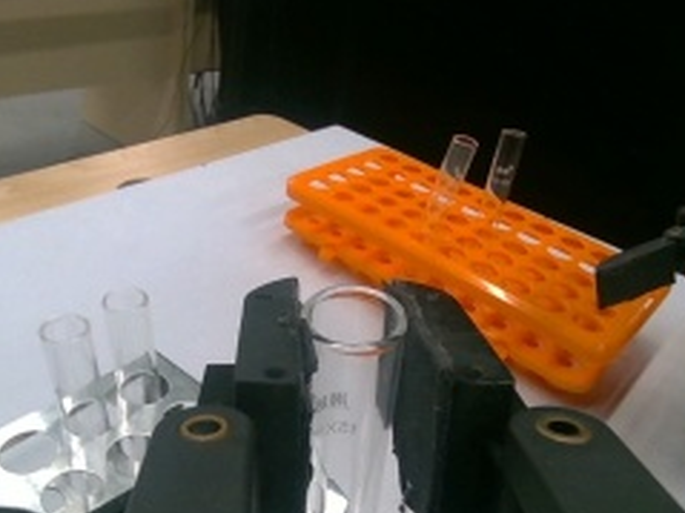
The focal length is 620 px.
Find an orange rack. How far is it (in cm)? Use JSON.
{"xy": [514, 262], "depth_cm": 39.1}
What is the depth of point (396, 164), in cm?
49.6
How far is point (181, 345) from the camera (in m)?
0.363
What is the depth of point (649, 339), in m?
0.428
